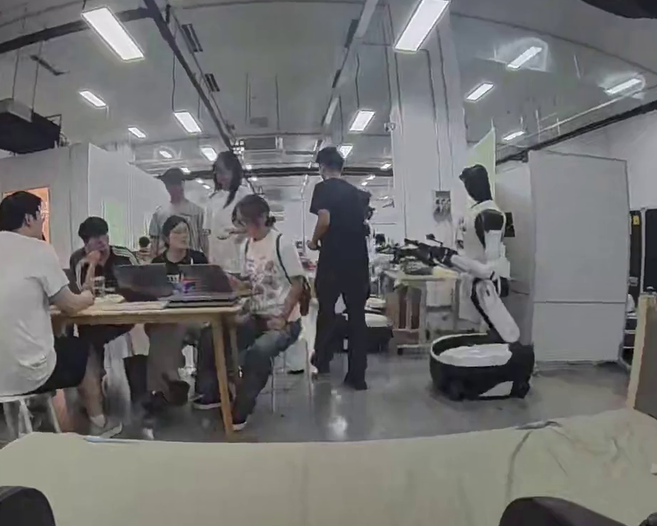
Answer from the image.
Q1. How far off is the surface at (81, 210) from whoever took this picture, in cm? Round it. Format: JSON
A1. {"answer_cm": 586}

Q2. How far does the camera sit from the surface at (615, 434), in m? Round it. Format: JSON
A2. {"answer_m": 0.93}

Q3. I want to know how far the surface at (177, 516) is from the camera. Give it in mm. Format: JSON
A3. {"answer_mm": 642}

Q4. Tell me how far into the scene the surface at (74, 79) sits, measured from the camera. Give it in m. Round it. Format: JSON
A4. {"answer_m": 6.37}

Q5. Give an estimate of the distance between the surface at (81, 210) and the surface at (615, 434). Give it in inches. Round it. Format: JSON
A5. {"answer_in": 281}

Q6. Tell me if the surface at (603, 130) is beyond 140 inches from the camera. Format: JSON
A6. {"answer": true}

